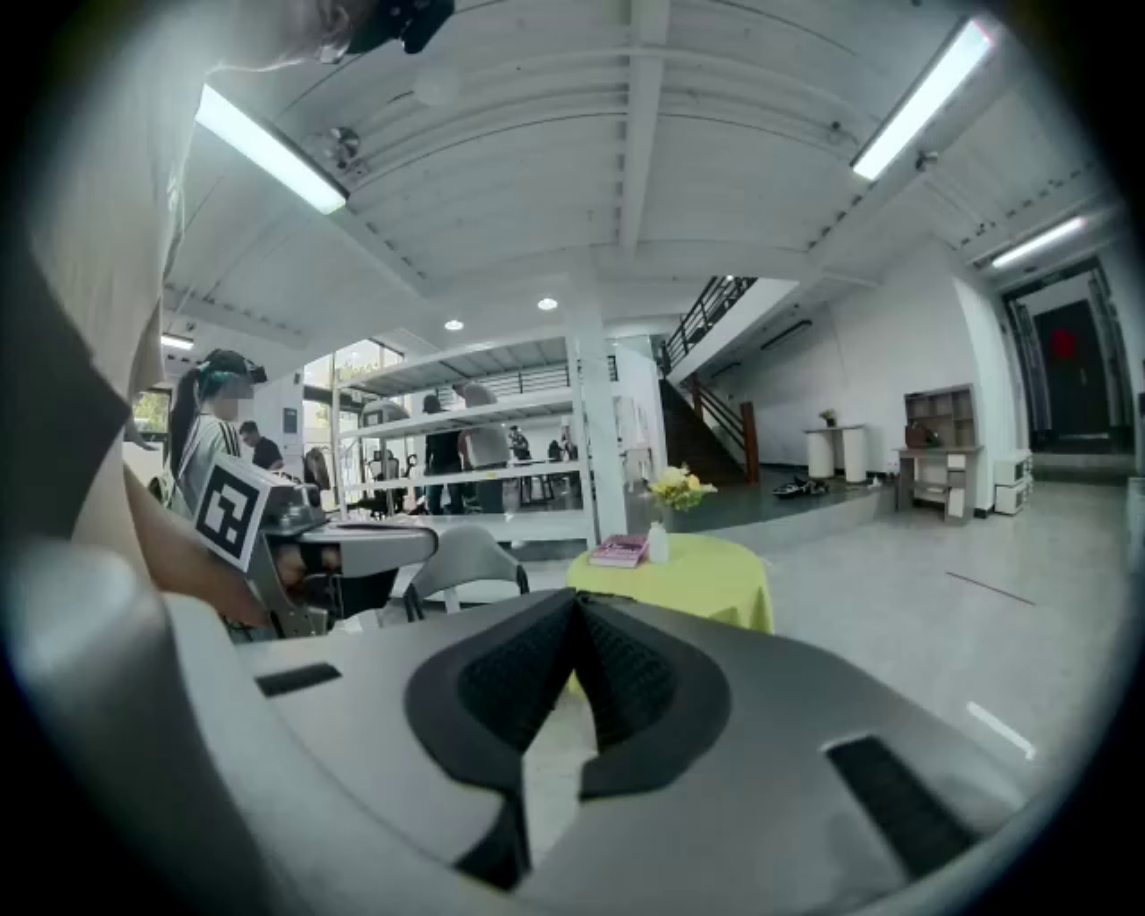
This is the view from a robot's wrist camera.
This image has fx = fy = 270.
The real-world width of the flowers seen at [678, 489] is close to 0.14 metres.
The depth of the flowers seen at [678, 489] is 0.78 metres.
